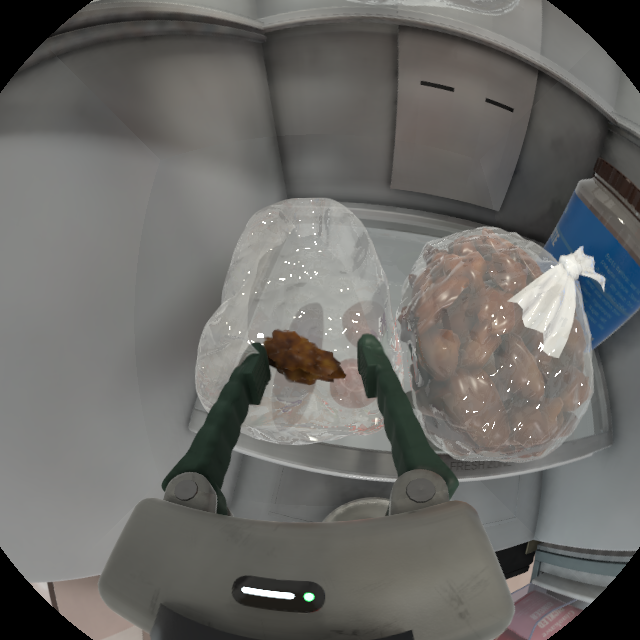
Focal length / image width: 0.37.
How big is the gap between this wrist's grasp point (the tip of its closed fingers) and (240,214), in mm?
161

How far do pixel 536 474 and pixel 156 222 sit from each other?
548 millimetres

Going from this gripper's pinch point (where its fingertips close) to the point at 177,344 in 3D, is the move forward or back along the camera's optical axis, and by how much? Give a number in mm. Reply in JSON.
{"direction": "back", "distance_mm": 21}

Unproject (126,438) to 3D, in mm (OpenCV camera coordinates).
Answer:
(-122, 75, 100)

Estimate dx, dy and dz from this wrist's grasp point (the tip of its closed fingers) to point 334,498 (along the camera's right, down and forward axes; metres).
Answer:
(0.024, 0.198, 0.067)

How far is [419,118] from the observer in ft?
0.613

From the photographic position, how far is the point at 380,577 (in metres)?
0.026

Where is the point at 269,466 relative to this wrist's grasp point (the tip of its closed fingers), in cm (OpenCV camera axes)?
(-6.2, 16.6, 9.5)

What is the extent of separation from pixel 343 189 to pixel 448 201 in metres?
0.155

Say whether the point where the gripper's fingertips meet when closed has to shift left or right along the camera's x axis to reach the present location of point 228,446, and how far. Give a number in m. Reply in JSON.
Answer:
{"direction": "left", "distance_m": 0.039}

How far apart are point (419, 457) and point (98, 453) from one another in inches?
6.46

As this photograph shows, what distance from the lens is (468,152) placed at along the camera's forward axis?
0.201 m

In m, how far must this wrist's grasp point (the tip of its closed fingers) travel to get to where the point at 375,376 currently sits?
0.055

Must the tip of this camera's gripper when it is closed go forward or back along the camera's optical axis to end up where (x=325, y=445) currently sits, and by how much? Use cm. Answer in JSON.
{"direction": "back", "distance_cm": 2.0}

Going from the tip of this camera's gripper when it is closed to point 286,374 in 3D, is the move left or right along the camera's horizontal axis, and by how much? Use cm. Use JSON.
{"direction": "left", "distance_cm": 1.9}

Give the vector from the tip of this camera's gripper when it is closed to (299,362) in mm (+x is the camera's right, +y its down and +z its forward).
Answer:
(-9, 1, -9)

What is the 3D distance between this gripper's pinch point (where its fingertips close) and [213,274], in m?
0.113

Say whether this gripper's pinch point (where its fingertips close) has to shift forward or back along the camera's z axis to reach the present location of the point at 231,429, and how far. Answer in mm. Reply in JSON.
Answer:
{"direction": "back", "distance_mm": 70}

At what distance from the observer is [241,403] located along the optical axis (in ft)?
0.406

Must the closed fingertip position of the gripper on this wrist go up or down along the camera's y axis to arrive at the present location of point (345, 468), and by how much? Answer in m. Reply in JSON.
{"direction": "down", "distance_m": 0.075}
